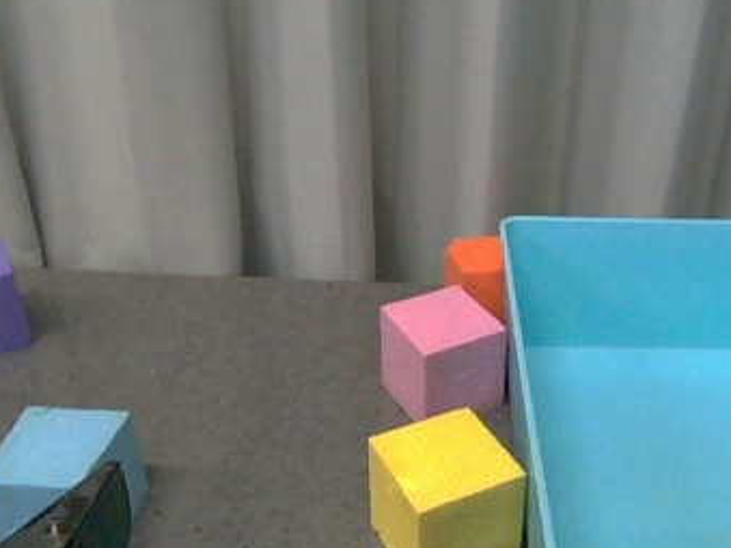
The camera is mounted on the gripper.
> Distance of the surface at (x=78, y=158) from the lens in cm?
70.0cm
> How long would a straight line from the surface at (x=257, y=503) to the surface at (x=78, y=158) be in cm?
35.1cm
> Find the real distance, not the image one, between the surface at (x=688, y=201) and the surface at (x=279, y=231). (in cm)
34.2cm
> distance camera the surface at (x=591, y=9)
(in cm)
65.7cm
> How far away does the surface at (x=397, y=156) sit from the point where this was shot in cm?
71.3cm
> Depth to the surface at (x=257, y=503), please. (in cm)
48.9cm
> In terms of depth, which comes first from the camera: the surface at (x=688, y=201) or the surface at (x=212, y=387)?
the surface at (x=212, y=387)
